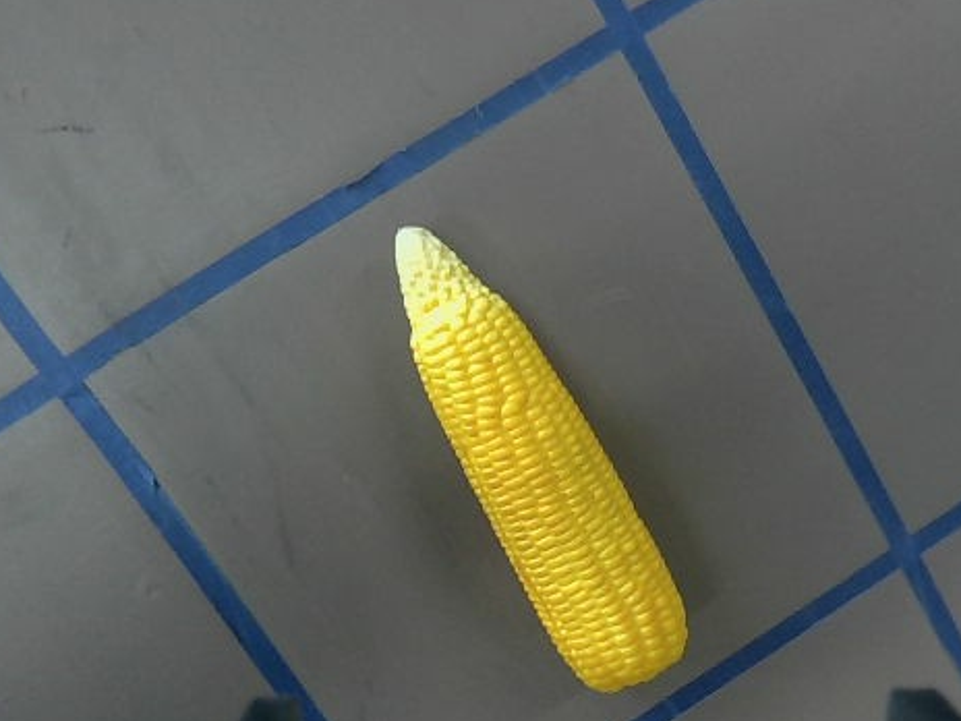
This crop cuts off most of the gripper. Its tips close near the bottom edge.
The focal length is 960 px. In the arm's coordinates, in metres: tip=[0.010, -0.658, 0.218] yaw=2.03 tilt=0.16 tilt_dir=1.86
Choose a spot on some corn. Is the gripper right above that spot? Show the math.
Corn: pixel (585, 560)
Where the gripper would land: (469, 472)
Offset right in the image ≈ 0.039 m
Offset up in the image ≈ -0.030 m
Image right, in the arm's axes = (cos(yaw), sin(yaw)) = (cos(2.03), sin(2.03)) = (-0.443, 0.896)
Image up, in the arm's axes = (-sin(yaw), cos(yaw)) = (-0.896, -0.443)
Move = offset right * image right + offset up * image up = 0.039 * (-0.443, 0.896) + (-0.030) * (-0.896, -0.443) = (0.010, 0.048) m
Target = tip + move = (0.010, -0.658) + (0.010, 0.048) = (0.020, -0.610) m
Length of the move = sqrt(0.010^2 + 0.048^2) = 0.049 m
Lined up (within 0.02 m)? 0.049 >= 0.02, so no
